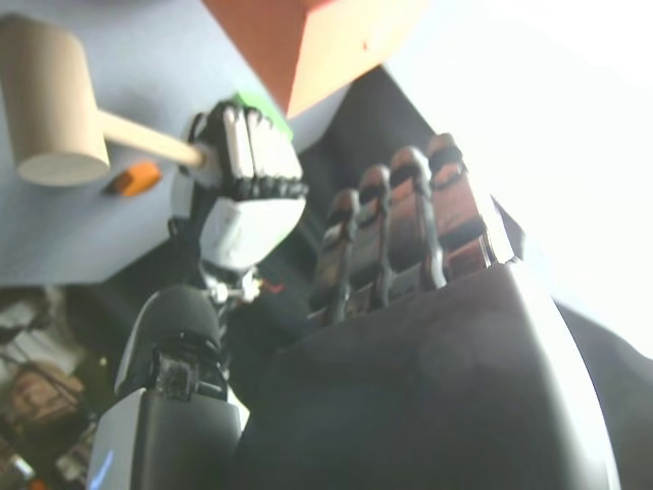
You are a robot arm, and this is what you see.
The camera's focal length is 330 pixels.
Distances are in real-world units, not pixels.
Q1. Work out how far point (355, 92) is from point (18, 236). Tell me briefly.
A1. Somewhere around 23.6 inches.

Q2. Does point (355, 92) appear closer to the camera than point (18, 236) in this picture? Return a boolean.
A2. false

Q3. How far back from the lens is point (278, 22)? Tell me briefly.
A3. 6.3 inches.

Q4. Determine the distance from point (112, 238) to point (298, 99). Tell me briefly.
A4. ~18.7 inches

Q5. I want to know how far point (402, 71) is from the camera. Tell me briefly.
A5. Around 24.9 inches.

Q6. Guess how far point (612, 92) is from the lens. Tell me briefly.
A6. That's 19.3 inches.

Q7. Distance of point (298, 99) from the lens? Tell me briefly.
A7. About 8.6 inches from the camera.

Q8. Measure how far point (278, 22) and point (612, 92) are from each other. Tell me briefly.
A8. I'd say 21.8 inches.

